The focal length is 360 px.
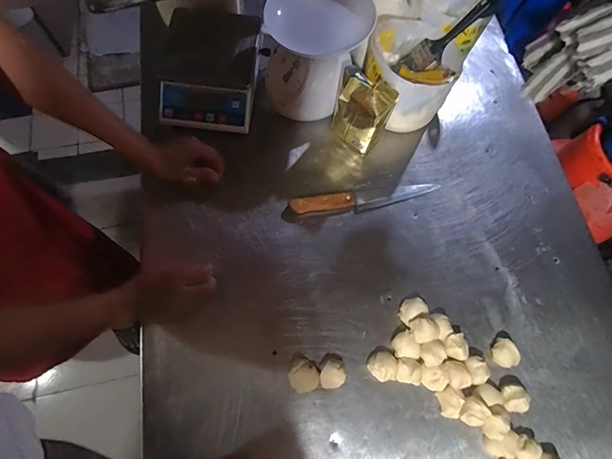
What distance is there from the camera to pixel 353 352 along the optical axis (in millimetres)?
612

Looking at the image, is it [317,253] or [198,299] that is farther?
[317,253]

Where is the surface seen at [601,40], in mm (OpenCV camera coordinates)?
(301, -193, 366)

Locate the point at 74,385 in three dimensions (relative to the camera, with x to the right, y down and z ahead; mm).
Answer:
(-843, 571, 1313)

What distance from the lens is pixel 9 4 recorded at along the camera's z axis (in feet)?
4.07

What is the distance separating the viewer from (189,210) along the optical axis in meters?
0.67

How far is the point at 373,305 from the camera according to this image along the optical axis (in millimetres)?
642

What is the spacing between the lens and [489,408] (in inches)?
22.12

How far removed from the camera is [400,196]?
71.7cm

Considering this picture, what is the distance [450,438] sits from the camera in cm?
57.4

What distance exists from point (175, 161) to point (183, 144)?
0.03m

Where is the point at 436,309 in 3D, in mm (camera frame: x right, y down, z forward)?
(232, 143, 639)

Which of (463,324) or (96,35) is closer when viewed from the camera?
(463,324)

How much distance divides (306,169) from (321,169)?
0.106ft

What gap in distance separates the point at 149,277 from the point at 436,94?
0.59m

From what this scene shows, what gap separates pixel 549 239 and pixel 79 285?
0.94m

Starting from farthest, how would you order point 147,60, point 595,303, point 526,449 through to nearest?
point 147,60
point 595,303
point 526,449

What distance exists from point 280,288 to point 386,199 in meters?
0.27

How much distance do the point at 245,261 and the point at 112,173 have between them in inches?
52.71

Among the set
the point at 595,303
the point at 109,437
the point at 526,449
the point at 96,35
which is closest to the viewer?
the point at 526,449

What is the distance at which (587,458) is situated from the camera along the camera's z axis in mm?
577

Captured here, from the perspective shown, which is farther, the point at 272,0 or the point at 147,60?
the point at 147,60

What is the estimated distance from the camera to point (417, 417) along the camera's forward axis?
58.3cm
